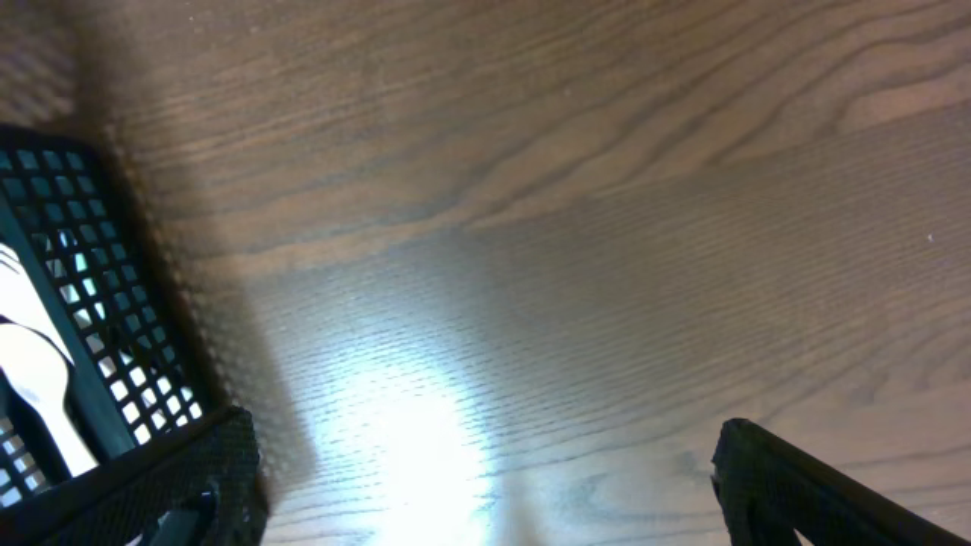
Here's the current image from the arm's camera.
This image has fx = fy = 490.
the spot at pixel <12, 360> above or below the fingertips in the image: above
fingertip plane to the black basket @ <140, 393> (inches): 5.0
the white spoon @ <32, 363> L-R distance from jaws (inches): 10.4 to the left
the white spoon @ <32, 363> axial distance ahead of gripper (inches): 6.5
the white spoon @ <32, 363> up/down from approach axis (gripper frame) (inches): 3.8 down
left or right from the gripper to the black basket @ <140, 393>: left
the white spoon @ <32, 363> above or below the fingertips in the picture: above
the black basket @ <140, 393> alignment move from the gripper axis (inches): 6.8 to the left; 3.5 down
